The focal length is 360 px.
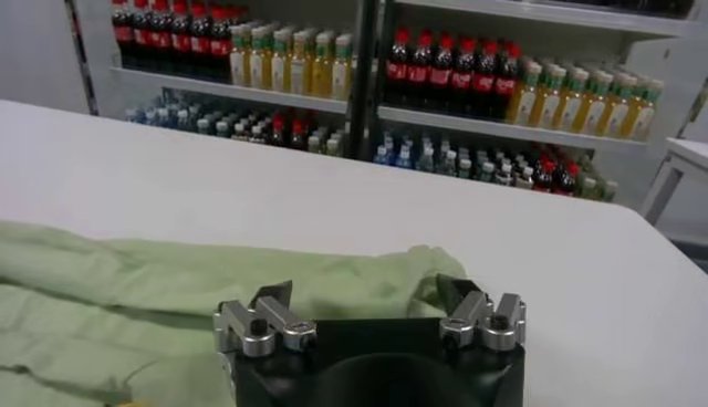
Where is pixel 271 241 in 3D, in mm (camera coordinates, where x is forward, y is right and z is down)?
(381, -91, 38)

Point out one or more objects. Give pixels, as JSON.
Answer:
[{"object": "shirt", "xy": [133, 288]}]

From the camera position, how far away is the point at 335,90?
49.39 inches

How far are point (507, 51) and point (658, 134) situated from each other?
1.780 ft

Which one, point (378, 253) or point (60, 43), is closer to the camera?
point (378, 253)

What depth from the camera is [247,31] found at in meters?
1.242

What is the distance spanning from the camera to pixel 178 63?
130.2 centimetres

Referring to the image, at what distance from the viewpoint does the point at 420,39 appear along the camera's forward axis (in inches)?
46.53

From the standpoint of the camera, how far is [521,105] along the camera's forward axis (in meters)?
1.191

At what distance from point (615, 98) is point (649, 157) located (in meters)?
0.227

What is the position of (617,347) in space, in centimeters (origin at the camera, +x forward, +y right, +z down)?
(30.9, 22.4, 12.3)

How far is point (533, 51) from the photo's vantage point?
4.612ft

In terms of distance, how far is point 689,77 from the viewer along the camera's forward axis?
3.491 feet

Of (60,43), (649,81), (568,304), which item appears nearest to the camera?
(568,304)

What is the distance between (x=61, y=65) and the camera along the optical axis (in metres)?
1.997

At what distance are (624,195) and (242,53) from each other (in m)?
1.589

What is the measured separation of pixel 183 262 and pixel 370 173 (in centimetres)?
29.7

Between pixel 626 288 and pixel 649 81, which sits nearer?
pixel 626 288
